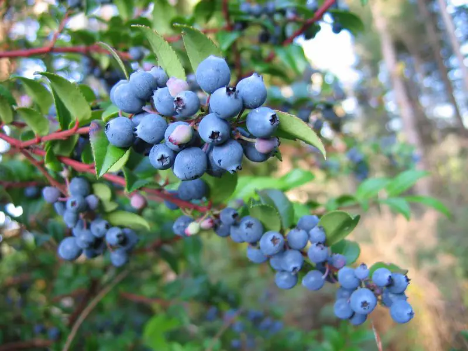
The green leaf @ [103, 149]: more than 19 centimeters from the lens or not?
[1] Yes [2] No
2
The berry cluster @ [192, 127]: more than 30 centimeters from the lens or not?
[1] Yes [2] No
2
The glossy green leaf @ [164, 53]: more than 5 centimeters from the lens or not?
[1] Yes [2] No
1
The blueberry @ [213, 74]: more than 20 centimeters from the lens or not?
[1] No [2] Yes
1
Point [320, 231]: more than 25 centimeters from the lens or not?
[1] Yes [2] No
2
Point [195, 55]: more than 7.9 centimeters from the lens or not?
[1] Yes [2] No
1
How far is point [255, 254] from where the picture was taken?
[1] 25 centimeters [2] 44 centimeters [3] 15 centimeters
3
